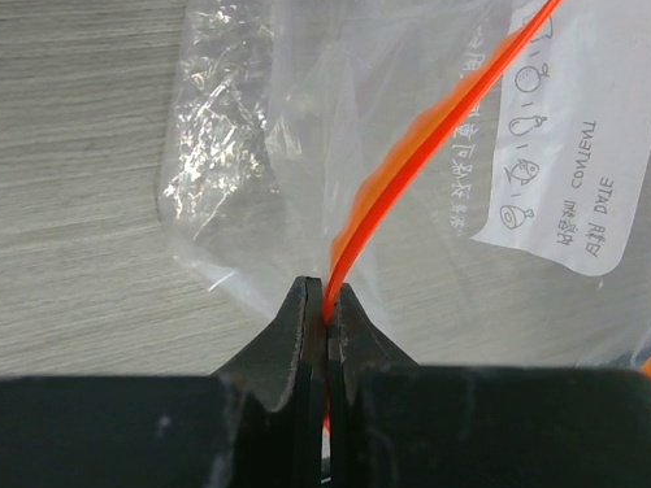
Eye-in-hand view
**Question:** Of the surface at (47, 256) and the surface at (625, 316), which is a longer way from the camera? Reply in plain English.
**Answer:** For the surface at (47, 256) versus the surface at (625, 316), the deeper object is the surface at (625, 316).

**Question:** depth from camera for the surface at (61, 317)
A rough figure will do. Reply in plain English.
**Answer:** The depth of the surface at (61, 317) is 296mm.

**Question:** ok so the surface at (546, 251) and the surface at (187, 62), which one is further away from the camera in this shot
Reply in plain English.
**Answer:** In terms of distance to the camera, between the surface at (546, 251) and the surface at (187, 62) the larger belongs to the surface at (546, 251).

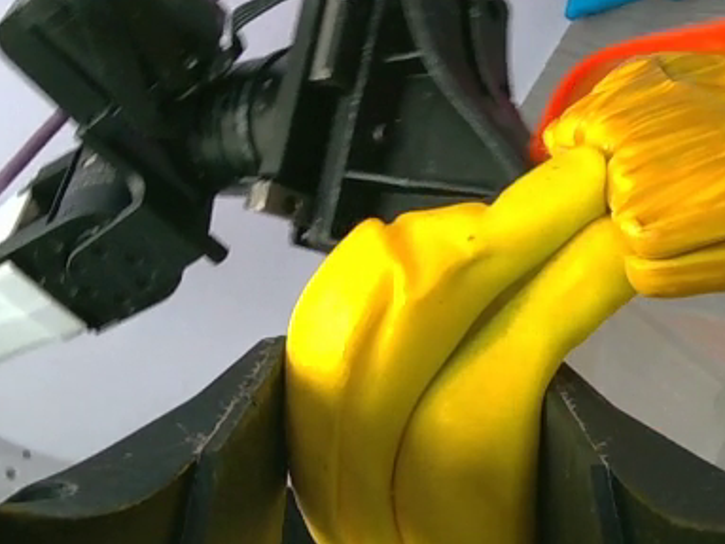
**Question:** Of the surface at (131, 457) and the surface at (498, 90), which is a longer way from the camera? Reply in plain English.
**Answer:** For the surface at (131, 457) versus the surface at (498, 90), the deeper object is the surface at (498, 90).

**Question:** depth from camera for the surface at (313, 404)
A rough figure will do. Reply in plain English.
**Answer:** The depth of the surface at (313, 404) is 115mm.

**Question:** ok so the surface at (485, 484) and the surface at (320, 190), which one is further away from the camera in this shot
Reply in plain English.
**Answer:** In terms of distance to the camera, between the surface at (485, 484) and the surface at (320, 190) the larger belongs to the surface at (320, 190).

